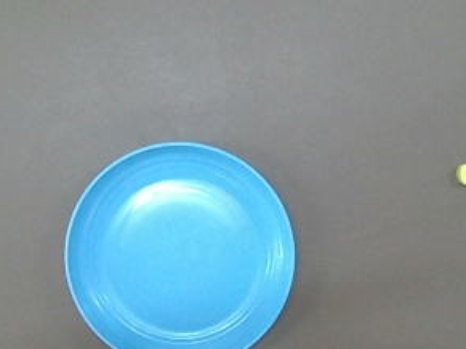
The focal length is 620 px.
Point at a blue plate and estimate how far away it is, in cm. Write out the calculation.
Position in the image: (180, 250)
Edge pixels: (66, 256), (293, 256)
Size in the image = 293 − 66 = 227 px
Real size ≈ 19.6 cm
Depth = focal length × real size ÷ size in the image = 620 × 19.6 ÷ 227 = 53.5 cm
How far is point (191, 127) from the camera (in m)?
0.547
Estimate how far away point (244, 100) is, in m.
0.545
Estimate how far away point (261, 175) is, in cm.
55.1
